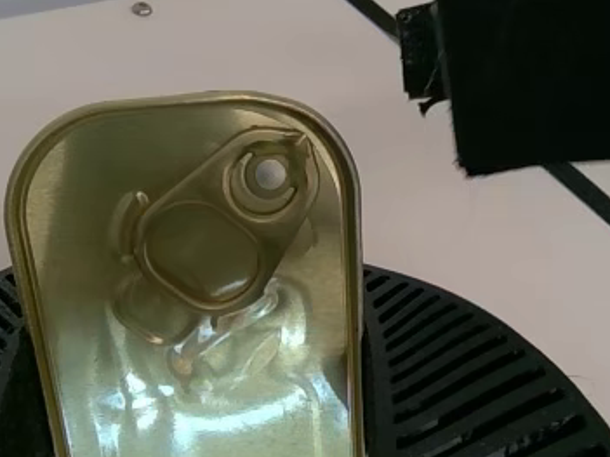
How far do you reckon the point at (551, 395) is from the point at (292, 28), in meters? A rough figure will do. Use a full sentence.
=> The estimated distance from the point at (292, 28) to the point at (551, 395) is 0.44 m.
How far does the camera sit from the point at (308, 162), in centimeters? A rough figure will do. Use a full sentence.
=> The distance from the camera to the point at (308, 162) is 11 cm.
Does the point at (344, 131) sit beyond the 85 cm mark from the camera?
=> No.
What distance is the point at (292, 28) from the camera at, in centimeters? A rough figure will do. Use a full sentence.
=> From the viewpoint of this photo, the point at (292, 28) is 50 cm away.
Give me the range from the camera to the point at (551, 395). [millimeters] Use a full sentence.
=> Seen from the camera, the point at (551, 395) lies at a depth of 94 mm.
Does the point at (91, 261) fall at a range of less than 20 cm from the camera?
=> Yes.
